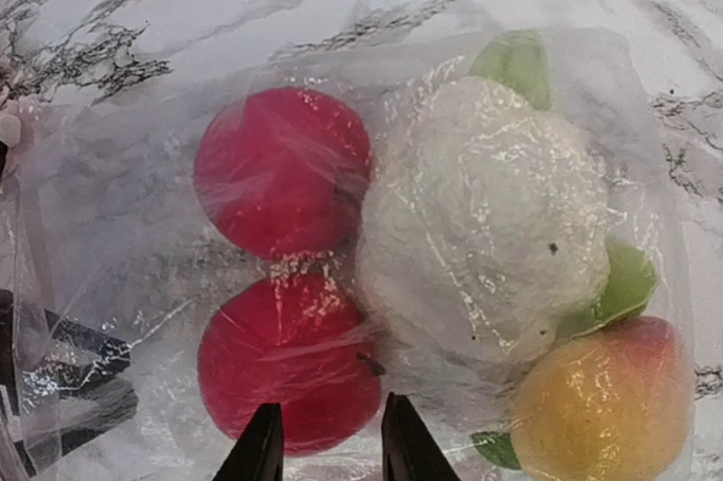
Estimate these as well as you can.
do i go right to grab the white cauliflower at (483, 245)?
yes
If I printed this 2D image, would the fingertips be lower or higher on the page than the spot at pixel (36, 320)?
lower
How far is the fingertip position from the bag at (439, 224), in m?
0.074
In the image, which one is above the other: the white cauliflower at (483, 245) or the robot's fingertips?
the white cauliflower at (483, 245)
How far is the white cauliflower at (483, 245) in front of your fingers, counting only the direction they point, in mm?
50
